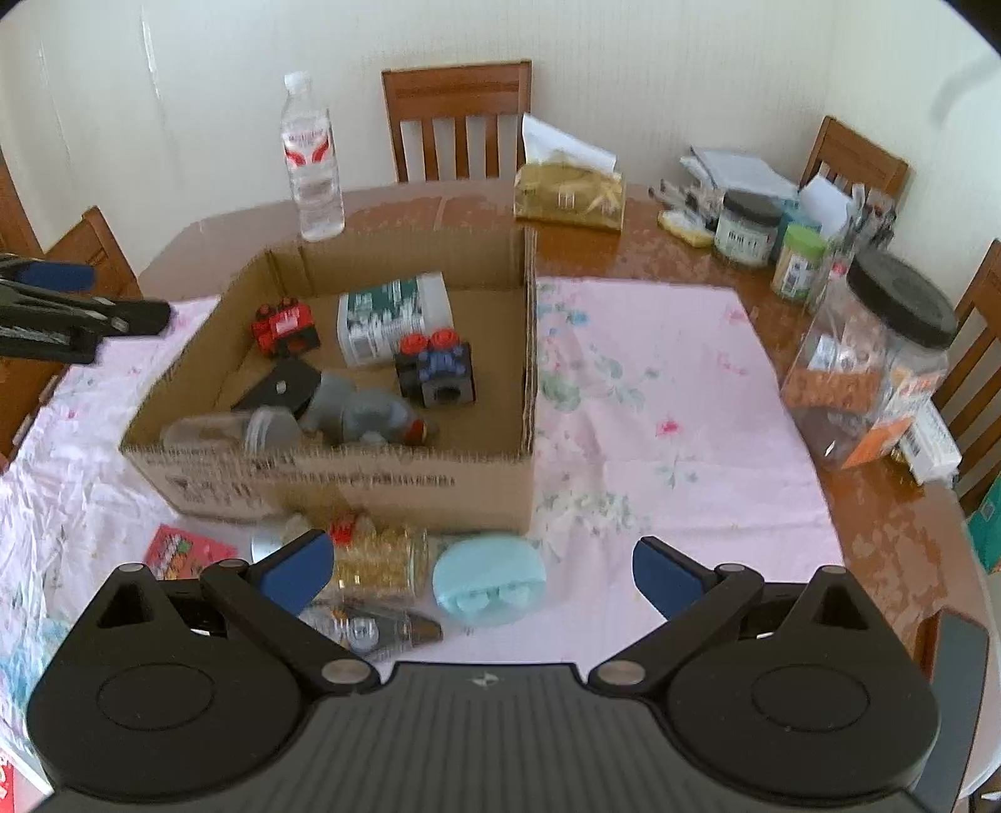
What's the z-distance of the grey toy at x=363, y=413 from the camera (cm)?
Its depth is about 24.8 cm.

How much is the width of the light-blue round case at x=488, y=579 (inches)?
The light-blue round case at x=488, y=579: about 2.4 in.

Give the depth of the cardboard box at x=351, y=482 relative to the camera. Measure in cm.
Around 22.4 cm.

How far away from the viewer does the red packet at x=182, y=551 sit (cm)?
Estimated at 25.3 cm.

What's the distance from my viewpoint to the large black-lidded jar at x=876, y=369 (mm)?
Estimated at 238 mm.

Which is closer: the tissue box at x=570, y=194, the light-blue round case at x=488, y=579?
Should be the light-blue round case.

